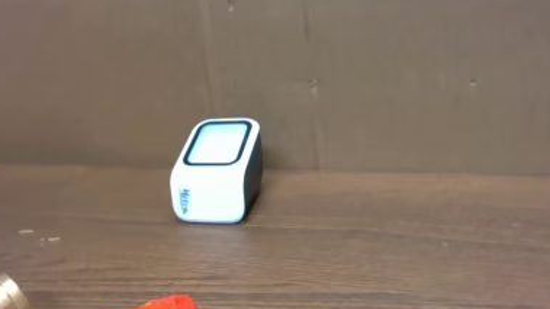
**Which is the more faraway one, point 488,229 or point 256,170?**
point 256,170

**closer one? point 18,73 / point 228,134**
point 228,134

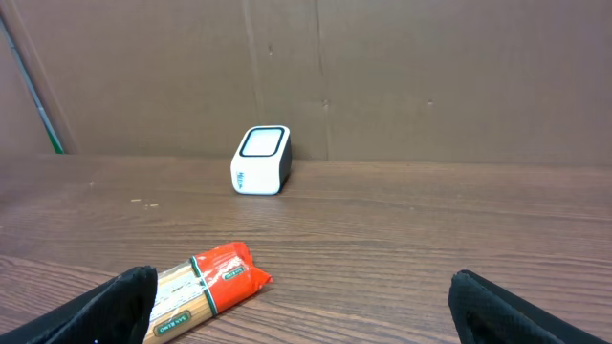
**Which is the more faraway one, point 256,32 or point 502,316?**
point 256,32

**closer one? point 251,300 / point 185,28**
point 251,300

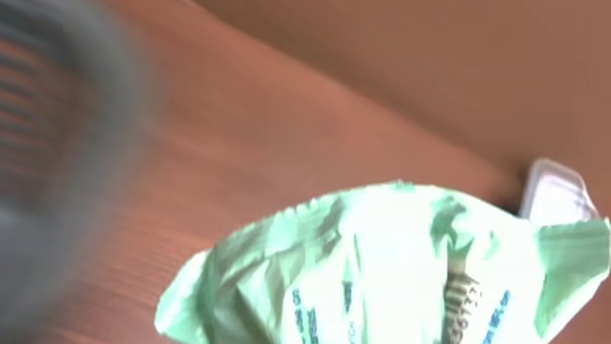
**Which is the more faraway one, point 517,24 or point 388,125?**
point 388,125

**closer one? point 414,128 / point 178,119**
point 178,119

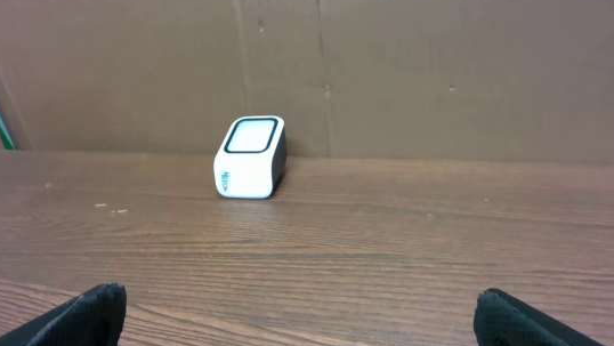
**Which is the more faraway one, point 90,39 or point 447,102?**
point 90,39

**closer one? point 412,99 / point 279,297**
point 279,297

